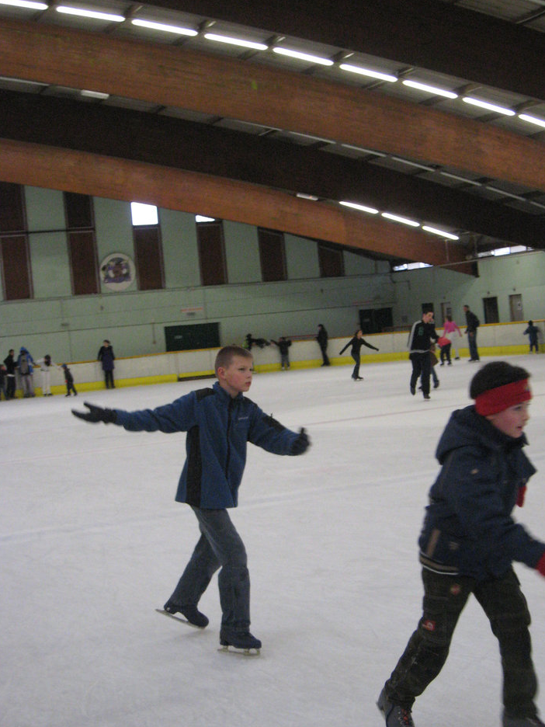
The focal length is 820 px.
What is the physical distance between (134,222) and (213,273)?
3.93 meters

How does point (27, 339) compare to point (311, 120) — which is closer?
point (311, 120)

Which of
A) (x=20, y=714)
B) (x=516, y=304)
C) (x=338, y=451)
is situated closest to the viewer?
(x=20, y=714)

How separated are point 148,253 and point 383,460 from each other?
1091 inches

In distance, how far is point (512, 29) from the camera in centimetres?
1479

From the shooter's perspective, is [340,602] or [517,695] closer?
[517,695]

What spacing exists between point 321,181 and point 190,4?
37.3 ft

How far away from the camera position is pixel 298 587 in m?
4.10

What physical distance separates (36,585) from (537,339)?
83.8 feet

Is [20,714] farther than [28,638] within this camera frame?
No

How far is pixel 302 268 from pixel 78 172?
14.8 metres

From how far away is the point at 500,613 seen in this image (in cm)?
235

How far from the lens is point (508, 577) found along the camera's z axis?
7.74ft

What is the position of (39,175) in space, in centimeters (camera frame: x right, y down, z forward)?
(-654, -528, 2315)

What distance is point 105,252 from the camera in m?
33.7

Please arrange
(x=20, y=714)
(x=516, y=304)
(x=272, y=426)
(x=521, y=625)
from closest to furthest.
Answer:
(x=521, y=625)
(x=20, y=714)
(x=272, y=426)
(x=516, y=304)

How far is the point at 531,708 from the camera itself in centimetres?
237

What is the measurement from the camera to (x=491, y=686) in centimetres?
280

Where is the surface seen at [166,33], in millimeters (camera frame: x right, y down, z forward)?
(-2124, -6622, 16460)

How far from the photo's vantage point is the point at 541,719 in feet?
8.21

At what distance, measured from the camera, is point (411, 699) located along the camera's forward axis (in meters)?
2.45

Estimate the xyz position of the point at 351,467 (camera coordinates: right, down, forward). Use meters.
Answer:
(0.73, 0.96, 7.58)

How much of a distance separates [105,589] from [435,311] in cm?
3311
